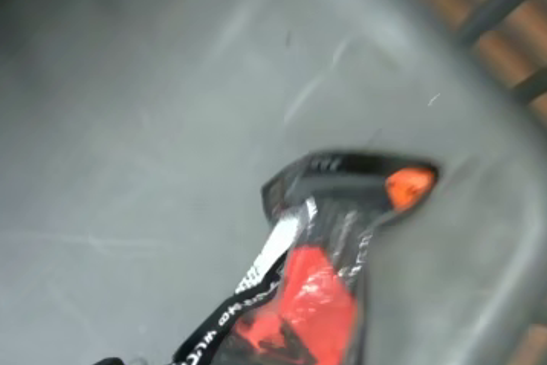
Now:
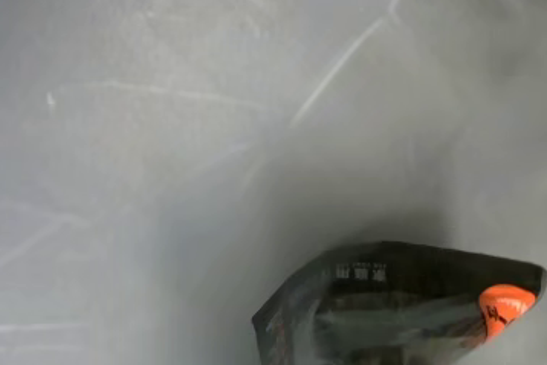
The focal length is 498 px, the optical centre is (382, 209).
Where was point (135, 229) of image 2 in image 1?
[191, 189]
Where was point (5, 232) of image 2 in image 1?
[123, 190]
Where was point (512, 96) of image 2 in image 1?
[408, 112]
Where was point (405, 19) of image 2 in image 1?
[341, 71]
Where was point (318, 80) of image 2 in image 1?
[292, 106]
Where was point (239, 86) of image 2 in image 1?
[247, 110]
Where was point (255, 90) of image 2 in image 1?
[257, 112]
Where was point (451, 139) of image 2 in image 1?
[372, 138]
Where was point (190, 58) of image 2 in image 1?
[221, 96]
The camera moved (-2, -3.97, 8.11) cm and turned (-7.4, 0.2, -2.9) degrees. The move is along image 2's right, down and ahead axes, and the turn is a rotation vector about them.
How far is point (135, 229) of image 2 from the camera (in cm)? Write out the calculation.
Same point in image 1: (191, 189)
Lens distortion: small
Corrected for the turn = (191, 189) rotated by (7.4, -0.2, 2.9) degrees = (189, 114)
Parallax in y = 114 − 229 = -115 px
Pixels from centre = 114 − 209 = -95 px
Depth = (focal length × move down − pixels from centre × move ahead) ÷ parallax = (498 × (-3.97) − (-95) × 8.11) ÷ (-115) = (-1977.06 − (-770.45)) ÷ (-115) = -1206.61 ÷ (-115) = 10.5 cm
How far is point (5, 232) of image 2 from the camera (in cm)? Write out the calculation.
Same point in image 1: (123, 190)
Lens distortion: too large to triangulate
Depth by eye ≈ 9.8 cm
